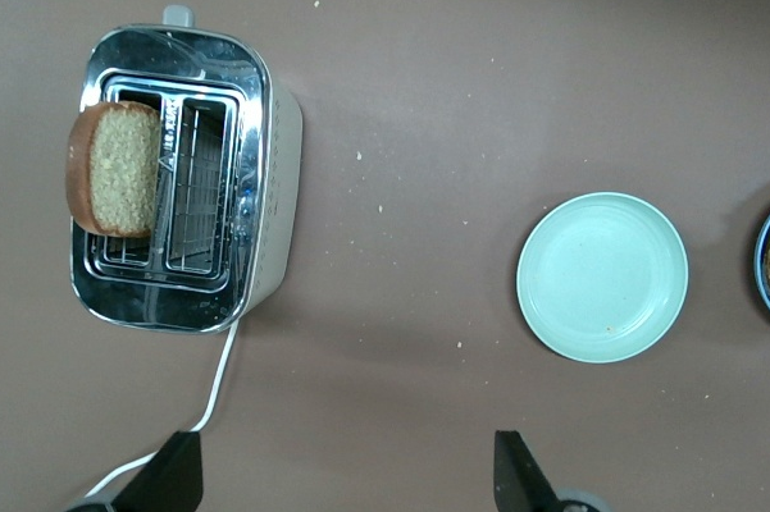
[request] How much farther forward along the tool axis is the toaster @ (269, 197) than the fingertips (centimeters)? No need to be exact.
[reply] approx. 27cm
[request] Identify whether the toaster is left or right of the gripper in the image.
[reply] left
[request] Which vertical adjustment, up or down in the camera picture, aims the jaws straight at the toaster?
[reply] up
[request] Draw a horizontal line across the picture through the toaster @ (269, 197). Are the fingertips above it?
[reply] no
